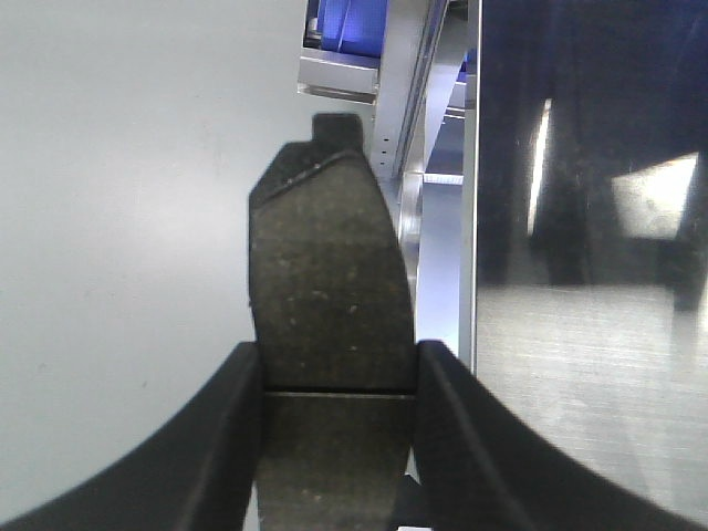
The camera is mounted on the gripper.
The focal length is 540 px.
As for the point at 373,212 and the point at 430,123, the farther away is the point at 430,123.
Of the point at 73,104 and the point at 469,283, the shallower in depth is the point at 469,283.
As the crow flies, the point at 73,104 to the point at 416,85 is 33.5 inches.
As for the point at 416,85 and the point at 686,76, the farther away is the point at 416,85.
The point at 321,68 lies at roughly 34.5 inches from the camera.
